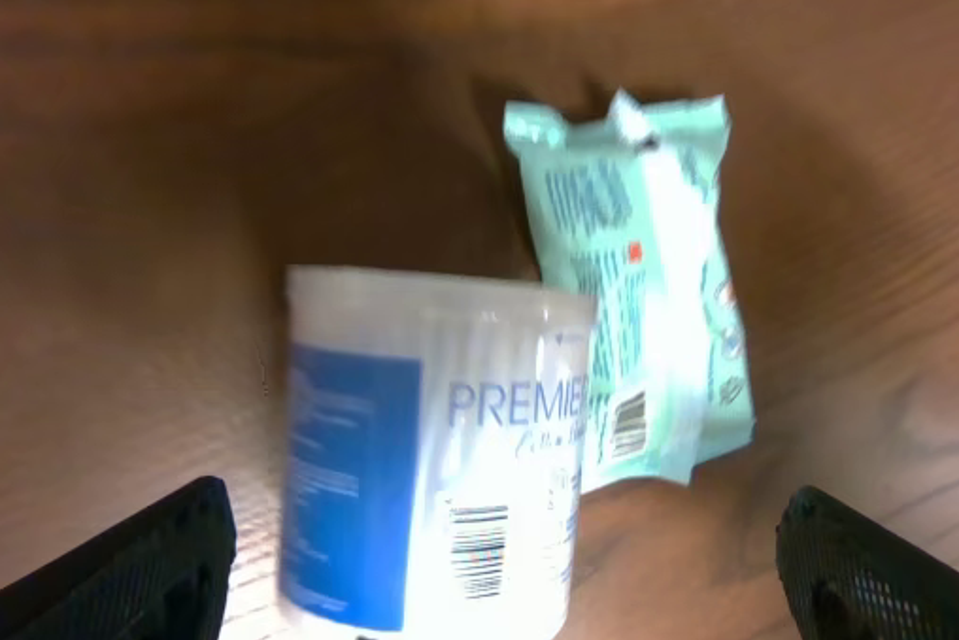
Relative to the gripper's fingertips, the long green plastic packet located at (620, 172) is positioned 1.3 inches to the right, 1.0 inches up and 4.5 inches forward.
